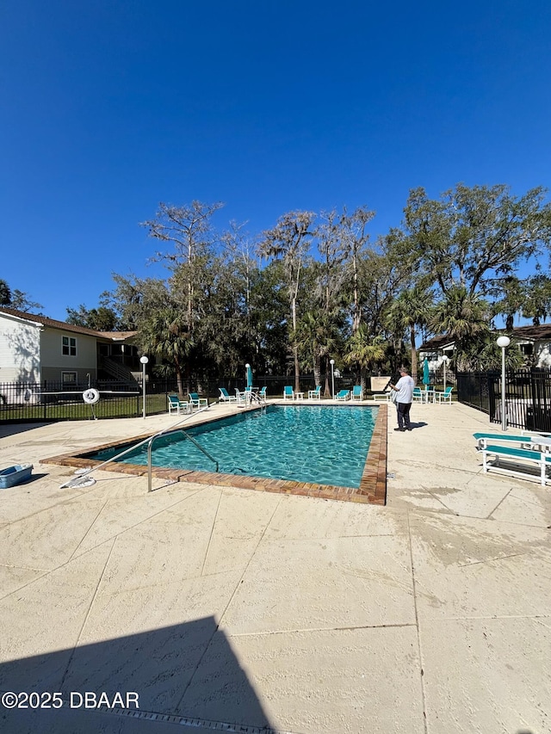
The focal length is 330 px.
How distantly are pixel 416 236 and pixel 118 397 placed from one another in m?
25.2

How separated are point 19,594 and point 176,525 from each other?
53.1 inches

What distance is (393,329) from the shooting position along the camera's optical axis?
21625mm

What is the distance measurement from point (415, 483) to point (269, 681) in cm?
365

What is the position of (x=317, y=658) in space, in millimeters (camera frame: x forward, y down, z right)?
(1838, 1628, 233)

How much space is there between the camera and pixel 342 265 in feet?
80.6

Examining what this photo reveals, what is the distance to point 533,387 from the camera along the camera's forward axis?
27.9 feet

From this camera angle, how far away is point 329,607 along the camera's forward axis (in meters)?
2.25

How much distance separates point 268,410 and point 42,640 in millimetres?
14935

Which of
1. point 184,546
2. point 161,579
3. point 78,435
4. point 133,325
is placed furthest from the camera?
point 133,325

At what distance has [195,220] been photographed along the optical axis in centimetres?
2447

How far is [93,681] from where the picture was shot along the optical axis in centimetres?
174

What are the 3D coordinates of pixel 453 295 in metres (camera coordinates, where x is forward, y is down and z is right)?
(19.97, -4.33, 10.77)

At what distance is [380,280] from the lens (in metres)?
28.0

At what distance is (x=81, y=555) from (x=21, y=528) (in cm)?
106

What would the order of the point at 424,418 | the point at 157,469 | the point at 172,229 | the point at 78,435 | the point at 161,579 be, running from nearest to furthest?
1. the point at 161,579
2. the point at 157,469
3. the point at 78,435
4. the point at 424,418
5. the point at 172,229

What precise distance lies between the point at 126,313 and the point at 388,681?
1221 inches

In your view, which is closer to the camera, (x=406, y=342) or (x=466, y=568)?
(x=466, y=568)

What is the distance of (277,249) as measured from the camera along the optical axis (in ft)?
79.8

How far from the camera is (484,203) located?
25.1m

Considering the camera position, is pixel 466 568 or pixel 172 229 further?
pixel 172 229

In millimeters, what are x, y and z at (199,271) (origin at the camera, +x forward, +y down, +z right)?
(24047, -6973, -5560)

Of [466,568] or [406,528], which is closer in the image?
[466,568]
